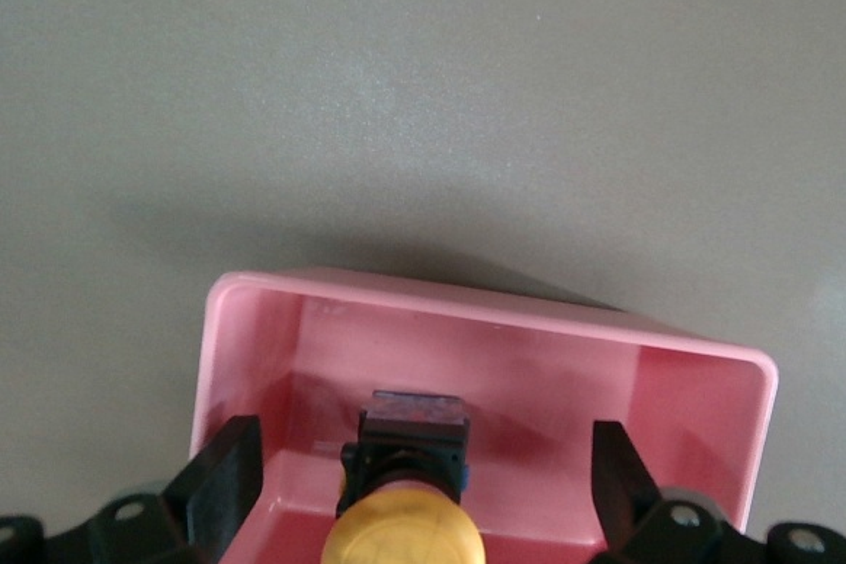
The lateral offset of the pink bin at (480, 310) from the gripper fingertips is 0.5 inches to the right.
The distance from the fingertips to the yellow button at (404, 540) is 1.6 inches.
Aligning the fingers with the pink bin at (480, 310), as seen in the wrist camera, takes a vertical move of 1.7 inches up.
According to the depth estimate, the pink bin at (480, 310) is 5.5 inches from the camera.
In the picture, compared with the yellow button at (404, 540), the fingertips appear higher.
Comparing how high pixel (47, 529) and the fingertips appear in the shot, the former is lower.
